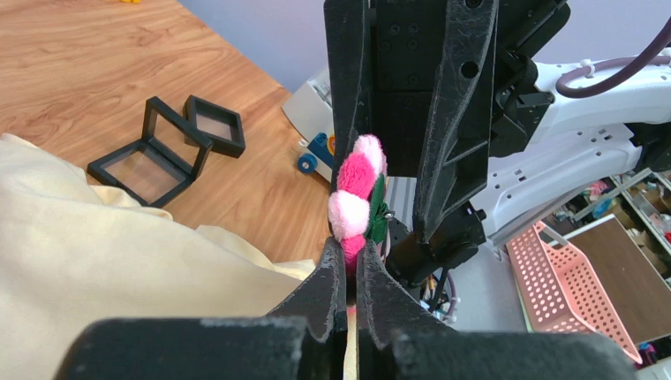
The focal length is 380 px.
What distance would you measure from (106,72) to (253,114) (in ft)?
0.64

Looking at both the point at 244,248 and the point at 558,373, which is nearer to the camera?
the point at 558,373

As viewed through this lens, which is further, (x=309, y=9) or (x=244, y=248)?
(x=309, y=9)

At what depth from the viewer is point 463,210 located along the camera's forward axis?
45.4 centimetres

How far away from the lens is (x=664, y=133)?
382 millimetres

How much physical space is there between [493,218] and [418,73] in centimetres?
29.9

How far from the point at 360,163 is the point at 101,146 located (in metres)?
0.35

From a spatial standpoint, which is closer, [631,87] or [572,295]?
[631,87]

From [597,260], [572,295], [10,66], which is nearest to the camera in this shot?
[10,66]

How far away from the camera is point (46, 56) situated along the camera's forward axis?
418 millimetres

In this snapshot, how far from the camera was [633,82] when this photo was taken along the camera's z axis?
0.33m

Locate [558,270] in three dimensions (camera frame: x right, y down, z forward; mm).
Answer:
(551, 200, 902)

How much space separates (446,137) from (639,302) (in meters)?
3.71

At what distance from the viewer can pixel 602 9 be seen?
0.58 m

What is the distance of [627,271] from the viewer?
10.115ft

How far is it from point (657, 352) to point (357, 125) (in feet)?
14.44

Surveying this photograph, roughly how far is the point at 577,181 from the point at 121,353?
1.623 ft

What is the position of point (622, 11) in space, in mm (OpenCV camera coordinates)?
(453, -282, 578)

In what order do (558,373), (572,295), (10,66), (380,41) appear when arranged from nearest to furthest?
(558,373) < (380,41) < (10,66) < (572,295)

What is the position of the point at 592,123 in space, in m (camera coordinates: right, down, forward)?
(0.249, -0.065, 0.354)

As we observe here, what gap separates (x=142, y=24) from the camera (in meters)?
0.56

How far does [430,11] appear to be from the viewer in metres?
0.19

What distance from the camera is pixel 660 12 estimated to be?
1.861 feet
